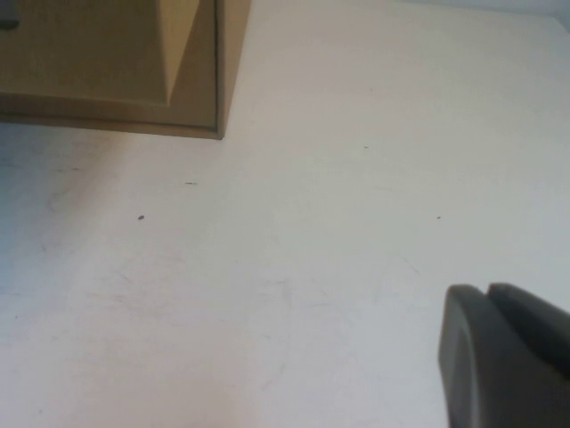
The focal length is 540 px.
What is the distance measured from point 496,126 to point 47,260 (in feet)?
1.19

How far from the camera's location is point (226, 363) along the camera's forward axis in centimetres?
26.2

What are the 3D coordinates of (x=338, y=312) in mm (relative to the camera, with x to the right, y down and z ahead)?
(33, 50, 291)

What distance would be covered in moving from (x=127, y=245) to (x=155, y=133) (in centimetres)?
12.6

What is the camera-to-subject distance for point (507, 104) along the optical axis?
1.591ft

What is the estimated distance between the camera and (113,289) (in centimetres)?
29.5

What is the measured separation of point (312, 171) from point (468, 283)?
0.445ft

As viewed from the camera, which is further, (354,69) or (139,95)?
(354,69)

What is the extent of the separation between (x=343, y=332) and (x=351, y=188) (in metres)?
0.13

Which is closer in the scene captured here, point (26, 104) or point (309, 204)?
point (309, 204)

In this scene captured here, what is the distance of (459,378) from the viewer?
105 millimetres

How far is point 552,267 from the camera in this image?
0.33m

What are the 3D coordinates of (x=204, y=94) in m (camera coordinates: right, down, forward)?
(-0.054, -0.092, 0.394)

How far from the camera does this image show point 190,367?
0.852ft

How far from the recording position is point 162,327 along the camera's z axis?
0.907 ft

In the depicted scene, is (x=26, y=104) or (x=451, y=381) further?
(x=26, y=104)

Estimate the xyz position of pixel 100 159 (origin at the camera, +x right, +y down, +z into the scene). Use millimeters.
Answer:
(-127, -44, 387)

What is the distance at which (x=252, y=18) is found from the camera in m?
0.61

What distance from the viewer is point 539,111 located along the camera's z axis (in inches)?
18.87

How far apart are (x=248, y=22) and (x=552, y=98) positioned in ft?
1.05

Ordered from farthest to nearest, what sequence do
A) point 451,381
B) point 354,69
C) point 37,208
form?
point 354,69, point 37,208, point 451,381

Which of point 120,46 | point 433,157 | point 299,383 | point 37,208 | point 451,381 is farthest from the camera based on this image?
point 433,157

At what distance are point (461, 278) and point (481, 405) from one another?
25.7 cm
